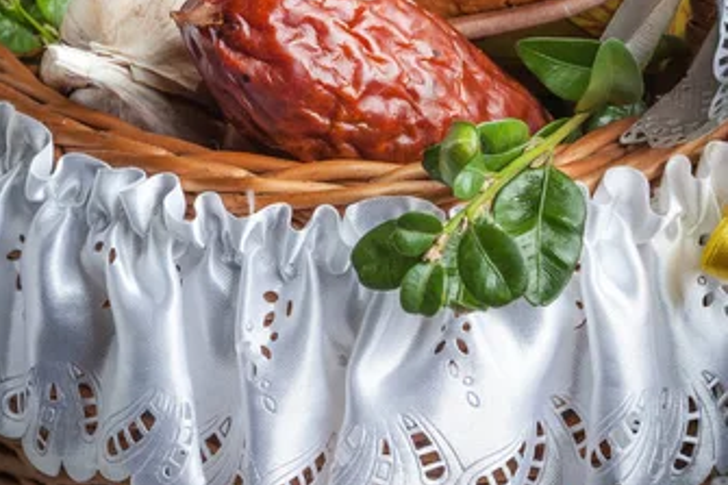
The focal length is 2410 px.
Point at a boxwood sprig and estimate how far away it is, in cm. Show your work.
Position in the image: (505, 194)
Edge pixels: (409, 312), (624, 46)
Size in pixels = √((624 − 409)² + (312 − 46)²) = 342 px
Physical size ≈ 8.4 cm
Distance from the camera = focal length × physical size / size in pixels = 2410 × 8.4 / 342 = 59.2 cm
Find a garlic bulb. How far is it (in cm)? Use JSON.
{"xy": [131, 57], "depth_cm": 67.0}
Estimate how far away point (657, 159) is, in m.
0.622
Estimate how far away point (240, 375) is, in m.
0.604
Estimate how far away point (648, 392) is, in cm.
61.6
